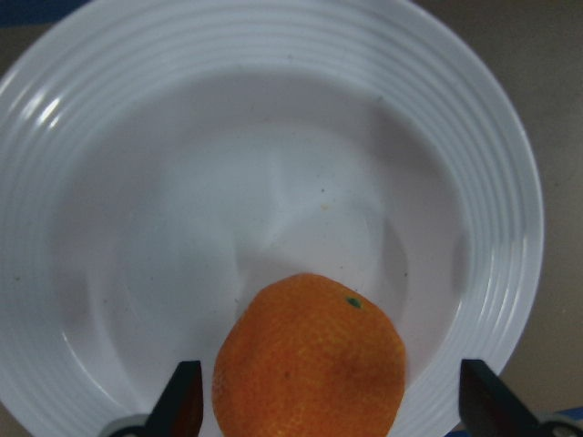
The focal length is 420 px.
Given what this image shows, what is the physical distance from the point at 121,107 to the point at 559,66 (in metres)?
0.18

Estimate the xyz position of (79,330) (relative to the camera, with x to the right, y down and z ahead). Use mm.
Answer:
(-85, 44, 168)

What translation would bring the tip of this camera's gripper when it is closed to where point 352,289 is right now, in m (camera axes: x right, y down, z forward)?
(0.015, -0.025, 0.039)

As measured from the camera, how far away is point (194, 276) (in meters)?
0.19

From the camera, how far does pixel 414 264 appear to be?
18.9 centimetres

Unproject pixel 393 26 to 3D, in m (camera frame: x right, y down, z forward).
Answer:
(0.032, -0.063, 0.137)

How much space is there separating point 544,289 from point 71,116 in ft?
0.76

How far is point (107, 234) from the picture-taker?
16.6cm

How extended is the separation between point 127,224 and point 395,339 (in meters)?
0.12

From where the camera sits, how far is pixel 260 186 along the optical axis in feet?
0.58

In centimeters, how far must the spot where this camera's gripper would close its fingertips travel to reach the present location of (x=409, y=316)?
5.5

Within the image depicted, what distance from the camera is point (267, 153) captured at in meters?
0.17

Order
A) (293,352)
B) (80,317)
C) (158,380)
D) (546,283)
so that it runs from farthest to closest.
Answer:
(546,283) → (158,380) → (80,317) → (293,352)

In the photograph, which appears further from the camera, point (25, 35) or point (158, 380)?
point (158, 380)

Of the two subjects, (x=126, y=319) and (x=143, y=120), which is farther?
(x=126, y=319)

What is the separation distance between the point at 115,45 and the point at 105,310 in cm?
10.4

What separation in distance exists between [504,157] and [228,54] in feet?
0.35

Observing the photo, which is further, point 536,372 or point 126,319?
point 536,372

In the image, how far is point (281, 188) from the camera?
0.18 m

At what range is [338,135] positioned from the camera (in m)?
0.17

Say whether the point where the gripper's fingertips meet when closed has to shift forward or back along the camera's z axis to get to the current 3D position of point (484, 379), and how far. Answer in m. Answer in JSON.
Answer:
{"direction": "back", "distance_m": 0.032}

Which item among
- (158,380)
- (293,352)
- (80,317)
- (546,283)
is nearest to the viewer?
(293,352)

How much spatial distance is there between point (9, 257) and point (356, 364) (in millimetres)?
126

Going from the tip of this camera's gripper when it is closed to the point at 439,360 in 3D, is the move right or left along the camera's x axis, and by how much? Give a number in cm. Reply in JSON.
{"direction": "right", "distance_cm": 5.4}

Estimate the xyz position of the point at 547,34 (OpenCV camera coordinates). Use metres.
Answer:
(0.107, -0.079, 0.178)

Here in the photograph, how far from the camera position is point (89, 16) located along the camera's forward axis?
125mm

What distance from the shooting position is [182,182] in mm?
175
